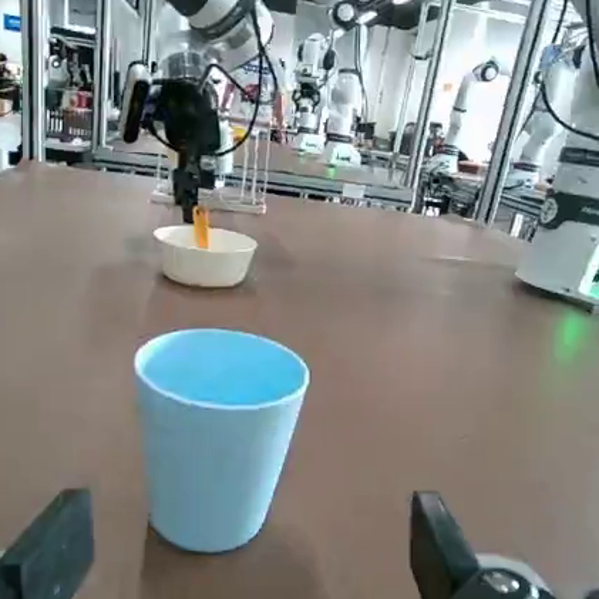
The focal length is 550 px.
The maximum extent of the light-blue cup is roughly 0.104 meters.
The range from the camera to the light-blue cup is 0.225 meters.
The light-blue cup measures 0.062 meters across.
